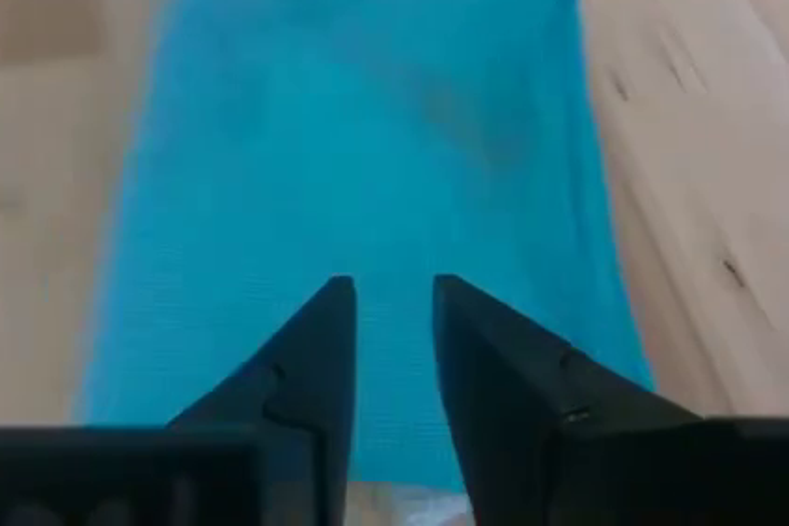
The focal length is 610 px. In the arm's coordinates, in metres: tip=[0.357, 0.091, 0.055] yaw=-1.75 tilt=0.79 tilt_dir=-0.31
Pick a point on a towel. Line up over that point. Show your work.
Towel: pixel (362, 146)
Where the gripper would land: (340, 357)
Gap right in the picture ≈ 0.008 m
Gap up in the picture ≈ 0.069 m
Picture right, in the arm's axes = (cos(yaw), sin(yaw)) = (cos(-1.75), sin(-1.75)) = (-0.178, -0.984)
Picture up, in the arm's axes = (-sin(yaw), cos(yaw)) = (0.984, -0.178)
Move = gap right · picture right + gap up · picture up = 0.008 · (-0.178, -0.984) + 0.069 · (0.984, -0.178) = (0.066, -0.020) m
Goal = tip + move = (0.357, 0.091) + (0.066, -0.020) = (0.423, 0.071) m
Length of the move = √(0.066² + (-0.020)²) = 0.069 m
Lined up before moving (within 0.02 m)? 0.069 ≥ 0.02, so no
